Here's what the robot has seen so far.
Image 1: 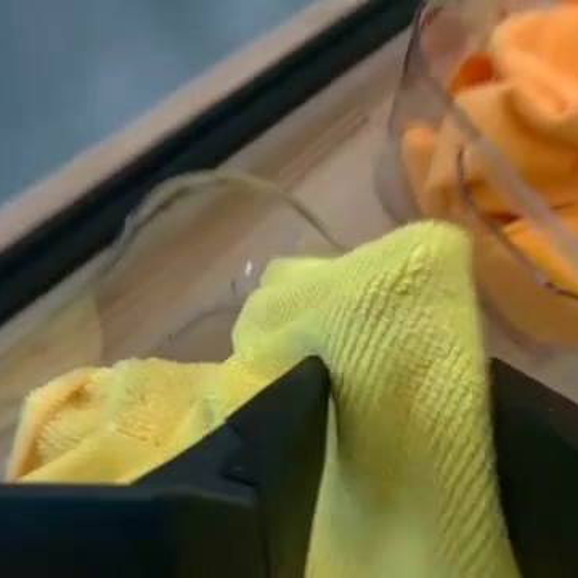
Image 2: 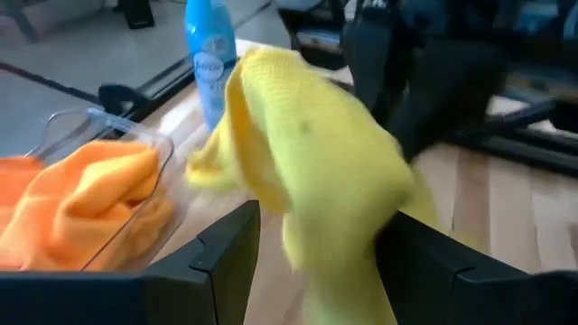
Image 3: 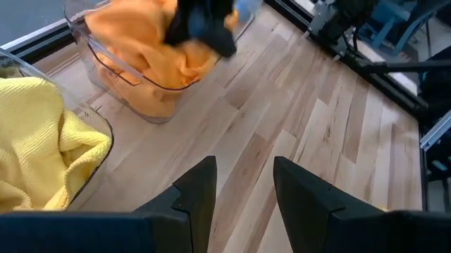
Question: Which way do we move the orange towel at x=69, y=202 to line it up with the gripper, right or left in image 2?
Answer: Right.

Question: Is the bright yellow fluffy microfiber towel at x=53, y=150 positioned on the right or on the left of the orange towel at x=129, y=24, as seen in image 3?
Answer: Left.

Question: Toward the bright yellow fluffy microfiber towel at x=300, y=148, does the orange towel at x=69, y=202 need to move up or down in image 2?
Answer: Up.

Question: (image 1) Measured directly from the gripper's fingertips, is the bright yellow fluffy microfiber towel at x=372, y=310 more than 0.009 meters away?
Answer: Yes.

